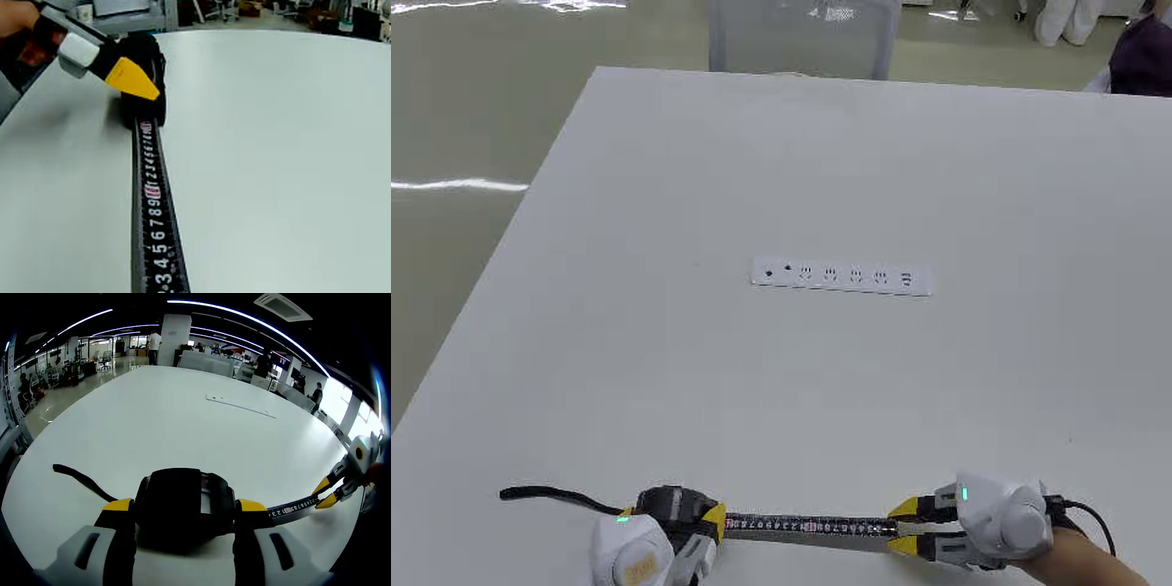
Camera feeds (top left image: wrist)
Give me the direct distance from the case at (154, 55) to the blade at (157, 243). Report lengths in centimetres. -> The distance is about 20.3cm.
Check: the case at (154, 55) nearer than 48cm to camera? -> Yes
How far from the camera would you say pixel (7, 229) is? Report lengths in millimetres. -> Roughly 184mm.
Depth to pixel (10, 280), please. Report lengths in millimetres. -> Somewhere near 148mm.
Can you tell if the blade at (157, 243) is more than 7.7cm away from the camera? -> Yes
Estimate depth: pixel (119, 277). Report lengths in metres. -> The camera is 0.157m from pixel (119, 277).
